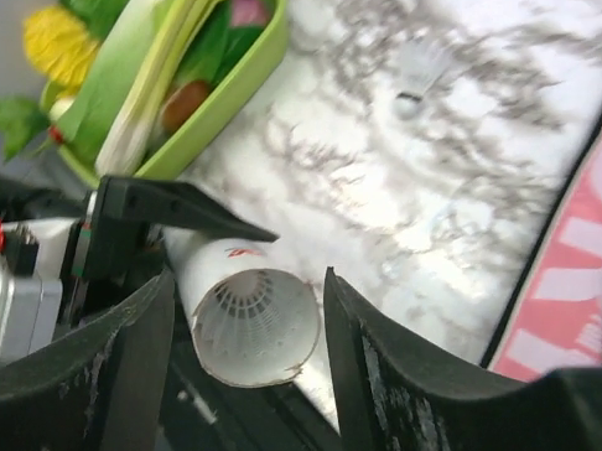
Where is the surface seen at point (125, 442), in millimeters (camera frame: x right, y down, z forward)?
(-36, 45, 97)

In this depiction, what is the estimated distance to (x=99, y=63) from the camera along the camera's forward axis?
58.6 centimetres

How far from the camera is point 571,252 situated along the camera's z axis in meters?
0.45

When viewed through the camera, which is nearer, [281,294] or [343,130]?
[281,294]

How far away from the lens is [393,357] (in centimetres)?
8.5

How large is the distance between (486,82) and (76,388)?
1.854ft

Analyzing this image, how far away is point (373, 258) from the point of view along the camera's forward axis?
0.54m

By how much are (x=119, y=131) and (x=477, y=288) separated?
437 millimetres

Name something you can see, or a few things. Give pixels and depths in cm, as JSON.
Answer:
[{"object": "tube", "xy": [253, 326], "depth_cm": 28.0}, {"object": "green tray", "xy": [238, 70], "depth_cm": 57.2}]

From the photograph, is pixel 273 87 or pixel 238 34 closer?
pixel 238 34

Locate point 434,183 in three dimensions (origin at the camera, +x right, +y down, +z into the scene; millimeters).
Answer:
(143, -45, 537)

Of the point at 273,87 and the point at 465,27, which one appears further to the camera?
the point at 273,87

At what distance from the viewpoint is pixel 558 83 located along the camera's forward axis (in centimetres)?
52.2

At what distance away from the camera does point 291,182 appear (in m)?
0.60

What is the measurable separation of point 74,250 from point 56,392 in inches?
8.56

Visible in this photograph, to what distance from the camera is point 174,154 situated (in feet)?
1.97

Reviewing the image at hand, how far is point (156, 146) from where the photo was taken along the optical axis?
1.994ft

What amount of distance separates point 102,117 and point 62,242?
0.39 metres
